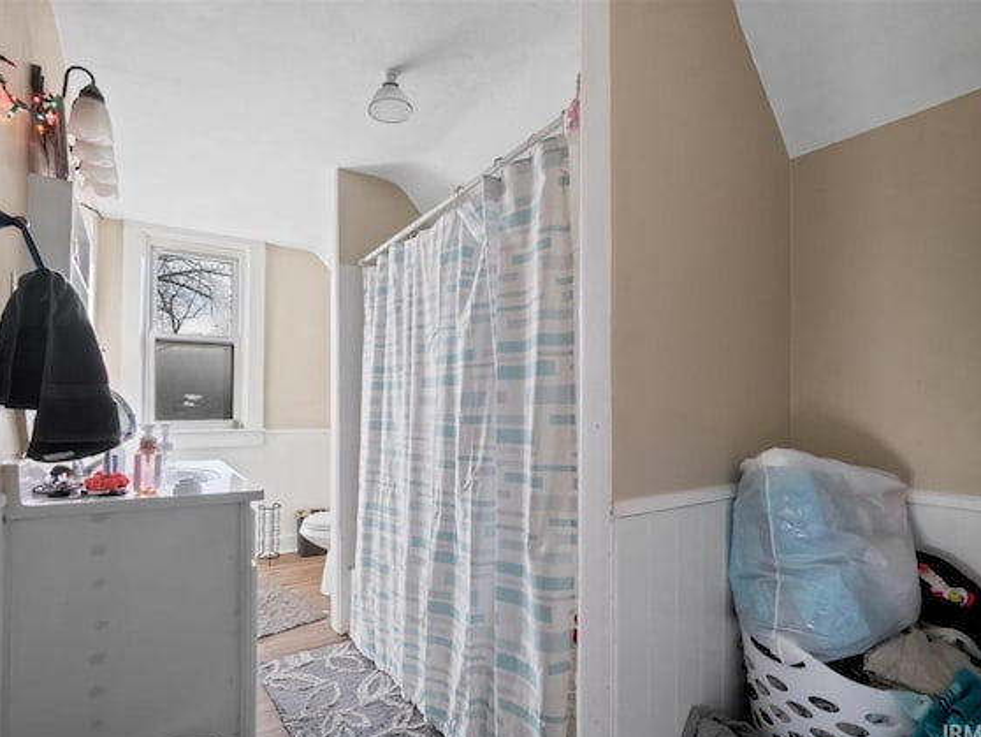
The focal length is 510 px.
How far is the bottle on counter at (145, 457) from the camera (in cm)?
139.8
